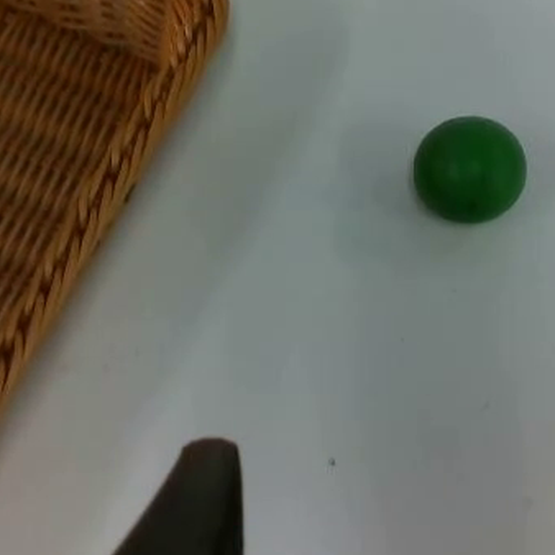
Question: If this photo were flipped left to right, which half would the green ball appear in, right or left?
Answer: left

Question: Should a planner that only sees the right half of the picture be able to grasp the green ball?
Answer: yes

